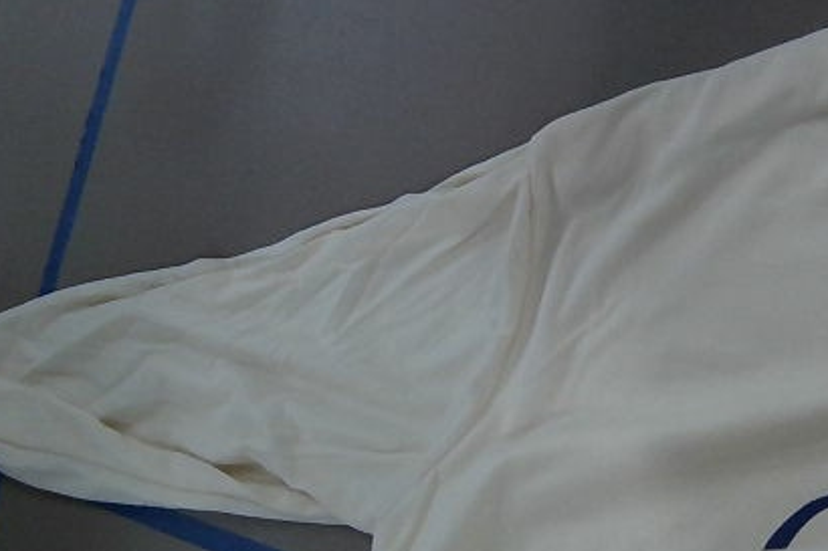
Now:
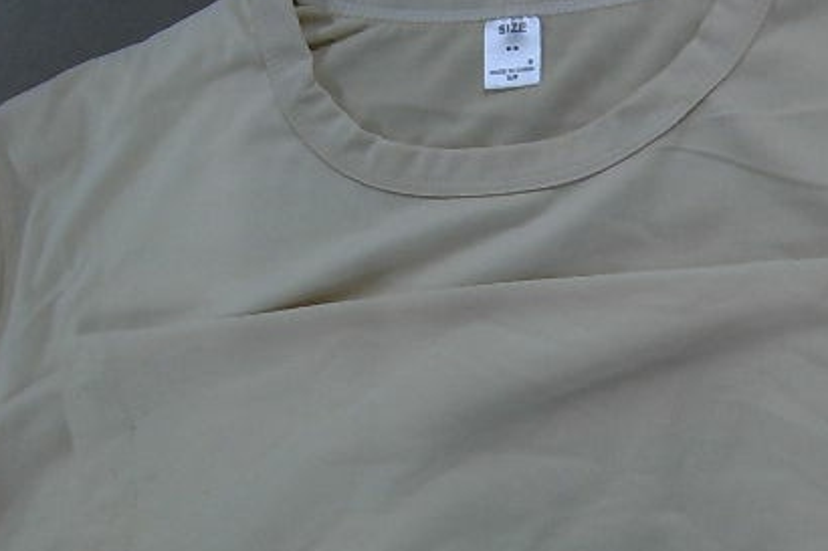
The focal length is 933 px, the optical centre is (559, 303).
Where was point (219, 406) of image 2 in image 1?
[760, 508]
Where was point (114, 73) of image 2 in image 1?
[678, 101]
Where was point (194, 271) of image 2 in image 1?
[745, 342]
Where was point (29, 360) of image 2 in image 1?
[542, 399]
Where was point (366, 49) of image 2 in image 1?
out of view
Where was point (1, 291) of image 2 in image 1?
[521, 318]
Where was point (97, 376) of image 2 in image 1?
[621, 438]
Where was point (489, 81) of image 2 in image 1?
out of view
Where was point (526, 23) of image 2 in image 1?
out of view
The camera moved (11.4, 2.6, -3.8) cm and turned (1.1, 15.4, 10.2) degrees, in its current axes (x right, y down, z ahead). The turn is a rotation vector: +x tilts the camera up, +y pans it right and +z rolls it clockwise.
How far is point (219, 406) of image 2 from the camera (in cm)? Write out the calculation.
Match in image 1: (760, 508)
Lens distortion: small
Without the rotation = (760, 508) rotated by (-1.1, -15.4, -10.2) degrees = (542, 505)
Shift in x = 542 - 219 = 323 px
Pixels from centre = 542 - 559 = -17 px
Depth = (focal length * move right - pixels from centre * move ahead) / shift = (933 * 11.4 - (-17) * (-3.8)) / 323 = (10636.2 - 64.6) / 323 = 10571.6 / 323 = 32.7 cm
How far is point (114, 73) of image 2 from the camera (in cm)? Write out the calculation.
Match in image 1: (678, 101)
Lens distortion: small
Without the rotation = (678, 101) rotated by (-1.1, -15.4, -10.2) degrees = (391, 123)
Shift in x = 391 - 114 = 277 px
Pixels from centre = 391 - 559 = -168 px
Depth = (focal length * move right - pixels from centre * move ahead) / shift = (933 * 11.4 - (-168) * (-3.8)) / 277 = (10636.2 - 638.4) / 277 = 9997.8 / 277 = 36.1 cm
